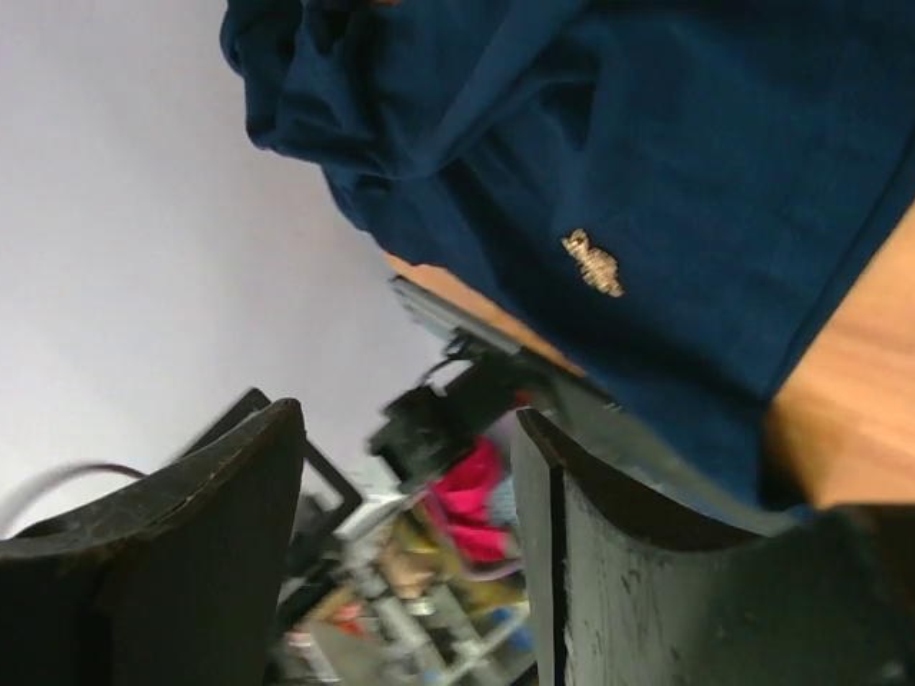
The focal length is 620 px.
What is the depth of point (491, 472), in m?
0.895
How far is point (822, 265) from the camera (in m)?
0.193
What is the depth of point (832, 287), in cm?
19.7
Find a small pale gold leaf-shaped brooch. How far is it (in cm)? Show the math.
Position in the image: (598, 265)
Opposite edges: (564, 237), (624, 292)
Size in pixels = sqrt((624 - 564)^2 + (292 - 237)^2) = 81 px
True size: about 4.4 cm
Distance = focal length * true size / size in pixels = 620 * 4.4 / 81 = 33.7 cm
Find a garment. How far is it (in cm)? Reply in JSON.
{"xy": [715, 132], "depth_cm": 19.1}
